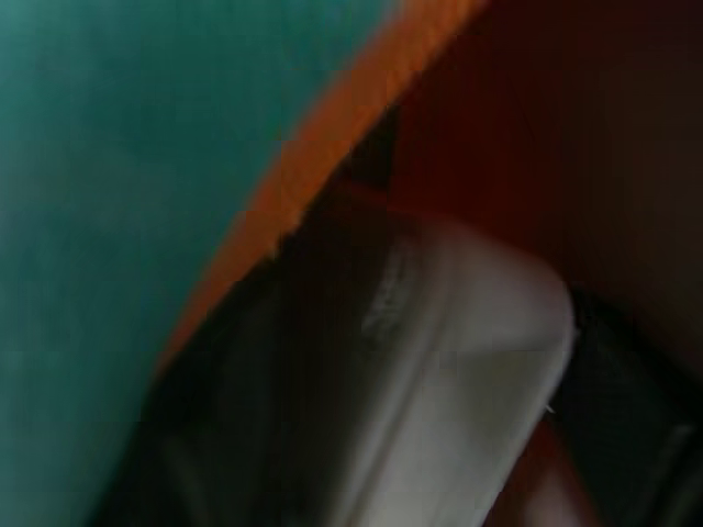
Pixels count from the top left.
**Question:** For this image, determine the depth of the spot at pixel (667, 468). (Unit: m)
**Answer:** Estimated at 0.061 m.

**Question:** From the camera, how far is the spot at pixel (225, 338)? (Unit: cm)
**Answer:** Around 6.1 cm.

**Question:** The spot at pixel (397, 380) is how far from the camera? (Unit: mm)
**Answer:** Estimated at 66 mm.

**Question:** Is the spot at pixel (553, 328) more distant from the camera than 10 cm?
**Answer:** No

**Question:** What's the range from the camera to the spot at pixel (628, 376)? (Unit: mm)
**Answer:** 68 mm from the camera.

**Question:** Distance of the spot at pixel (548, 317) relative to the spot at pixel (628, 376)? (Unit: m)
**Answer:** Looks like 0.015 m.

